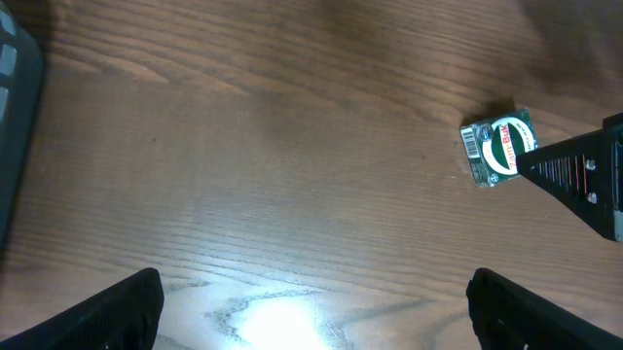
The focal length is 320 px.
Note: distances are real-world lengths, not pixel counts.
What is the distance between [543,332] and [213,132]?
286mm

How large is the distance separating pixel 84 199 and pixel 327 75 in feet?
0.840

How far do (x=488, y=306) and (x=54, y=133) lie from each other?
1.162ft

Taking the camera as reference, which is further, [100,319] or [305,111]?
[305,111]

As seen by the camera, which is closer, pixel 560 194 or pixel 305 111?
pixel 560 194

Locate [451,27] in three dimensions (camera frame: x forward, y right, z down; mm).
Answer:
(328, 143, -156)

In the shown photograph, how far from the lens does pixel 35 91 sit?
273 millimetres

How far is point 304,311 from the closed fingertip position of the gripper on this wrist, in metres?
0.236

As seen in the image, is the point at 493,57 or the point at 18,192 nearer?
the point at 18,192

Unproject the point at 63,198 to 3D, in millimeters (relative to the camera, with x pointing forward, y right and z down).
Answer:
(285, -229, 21)

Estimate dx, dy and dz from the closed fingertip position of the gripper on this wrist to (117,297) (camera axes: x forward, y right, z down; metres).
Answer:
(-0.016, -0.049, -0.003)

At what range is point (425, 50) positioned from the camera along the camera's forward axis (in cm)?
32.5

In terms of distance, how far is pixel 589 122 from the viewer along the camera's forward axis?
1.134 feet

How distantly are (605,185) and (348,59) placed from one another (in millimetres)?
226

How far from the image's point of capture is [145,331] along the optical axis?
90mm

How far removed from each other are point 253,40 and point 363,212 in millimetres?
200

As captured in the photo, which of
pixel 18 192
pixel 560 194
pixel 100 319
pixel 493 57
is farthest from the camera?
pixel 493 57

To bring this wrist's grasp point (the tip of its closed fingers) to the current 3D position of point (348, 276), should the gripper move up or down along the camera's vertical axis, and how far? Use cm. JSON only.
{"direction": "down", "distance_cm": 6.6}

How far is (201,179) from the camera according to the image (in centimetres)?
29.9

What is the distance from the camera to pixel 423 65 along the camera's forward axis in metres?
0.324

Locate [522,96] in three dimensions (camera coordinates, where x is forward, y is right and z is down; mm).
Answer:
(337, 223, -86)

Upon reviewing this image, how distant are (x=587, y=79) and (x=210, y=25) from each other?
0.405m

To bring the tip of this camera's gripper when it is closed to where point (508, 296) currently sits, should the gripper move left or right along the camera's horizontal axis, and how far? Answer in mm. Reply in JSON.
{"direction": "right", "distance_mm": 47}

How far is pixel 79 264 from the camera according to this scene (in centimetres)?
28.6

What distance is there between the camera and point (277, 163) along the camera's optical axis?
30.7 centimetres

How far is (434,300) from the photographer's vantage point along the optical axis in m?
0.324

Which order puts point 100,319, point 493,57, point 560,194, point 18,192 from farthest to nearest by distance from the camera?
1. point 493,57
2. point 18,192
3. point 560,194
4. point 100,319
